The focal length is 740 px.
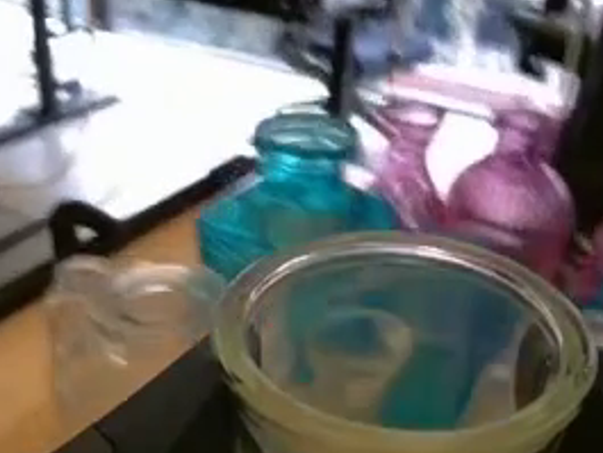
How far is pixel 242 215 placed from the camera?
30.4 centimetres

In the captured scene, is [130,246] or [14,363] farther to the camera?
[130,246]

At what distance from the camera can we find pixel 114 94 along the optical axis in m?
3.46

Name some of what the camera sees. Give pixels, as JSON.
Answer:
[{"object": "round clear vase", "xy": [401, 376]}]

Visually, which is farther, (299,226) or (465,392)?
(299,226)

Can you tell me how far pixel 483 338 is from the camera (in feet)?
0.35

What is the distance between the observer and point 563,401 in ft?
0.28

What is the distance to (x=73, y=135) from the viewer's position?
306.8cm

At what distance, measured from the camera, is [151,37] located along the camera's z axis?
12.473 ft

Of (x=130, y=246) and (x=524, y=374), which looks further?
(x=130, y=246)

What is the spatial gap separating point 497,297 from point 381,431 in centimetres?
3.5

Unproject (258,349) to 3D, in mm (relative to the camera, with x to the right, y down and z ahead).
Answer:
(-6, 17, 101)

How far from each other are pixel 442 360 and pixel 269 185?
7.77 inches

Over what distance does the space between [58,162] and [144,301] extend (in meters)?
2.76

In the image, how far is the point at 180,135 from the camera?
3.14 m

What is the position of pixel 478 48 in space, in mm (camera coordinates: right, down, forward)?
(795, -794, 3287)

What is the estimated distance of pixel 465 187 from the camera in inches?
13.37

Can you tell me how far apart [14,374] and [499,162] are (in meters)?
0.41
